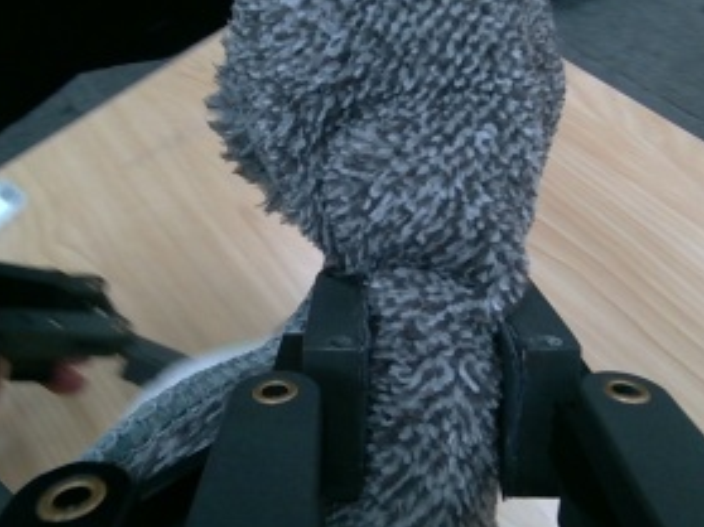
### Where along the depth axis is the twisted grey towel at 404,132, counting from the camera? Answer in cm.
9.0 centimeters

### How far back from the lens is the point at 452,36? Answer in cm.
8.8 centimeters

### From the camera, how far is the point at 372,177? Answer in cm.
9.0 centimeters

### Which is at a greater distance from the camera, the point at 319,359 or the point at 629,79?
The point at 629,79

### Okay, how far behind the point at 445,329 does the point at 591,23 sit? Answer in cm.
129.9 centimeters

### If I'm looking through this camera, how far away is the point at 586,480? Answer in cm.
6.7 centimeters

